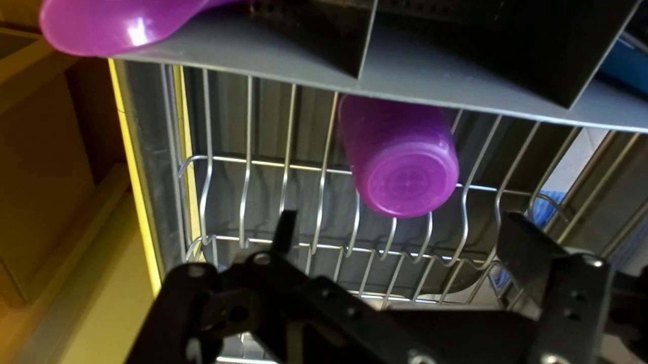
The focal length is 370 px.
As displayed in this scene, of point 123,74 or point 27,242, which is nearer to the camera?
point 123,74

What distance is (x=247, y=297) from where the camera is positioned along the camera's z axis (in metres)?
0.113

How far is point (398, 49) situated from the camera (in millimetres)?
189

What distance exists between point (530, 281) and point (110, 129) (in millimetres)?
1424

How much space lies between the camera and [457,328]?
89 mm

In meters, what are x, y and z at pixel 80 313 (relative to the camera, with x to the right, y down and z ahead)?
(-0.693, 0.365, 1.046)

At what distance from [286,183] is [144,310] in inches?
39.44

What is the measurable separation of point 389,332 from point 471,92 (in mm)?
122

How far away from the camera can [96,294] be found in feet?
3.589

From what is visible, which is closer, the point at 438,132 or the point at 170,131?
the point at 438,132

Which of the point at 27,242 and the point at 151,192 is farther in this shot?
the point at 27,242

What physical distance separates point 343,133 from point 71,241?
1131 millimetres

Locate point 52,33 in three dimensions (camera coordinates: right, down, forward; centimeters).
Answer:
(-8.7, -4.8, 11.9)

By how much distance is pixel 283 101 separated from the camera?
0.903ft

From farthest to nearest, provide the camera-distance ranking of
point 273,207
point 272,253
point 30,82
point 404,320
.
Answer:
point 30,82, point 273,207, point 272,253, point 404,320

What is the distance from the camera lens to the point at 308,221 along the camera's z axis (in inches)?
13.44

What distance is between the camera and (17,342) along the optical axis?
89.9 cm

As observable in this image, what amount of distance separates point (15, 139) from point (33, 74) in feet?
0.487

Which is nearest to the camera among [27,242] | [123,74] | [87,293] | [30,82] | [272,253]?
[272,253]

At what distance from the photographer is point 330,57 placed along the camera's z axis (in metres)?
0.167

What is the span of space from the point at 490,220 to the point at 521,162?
64mm

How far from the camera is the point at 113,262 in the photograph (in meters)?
1.178

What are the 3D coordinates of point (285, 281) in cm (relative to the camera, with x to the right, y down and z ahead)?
(-1.1, 2.7, 10.2)
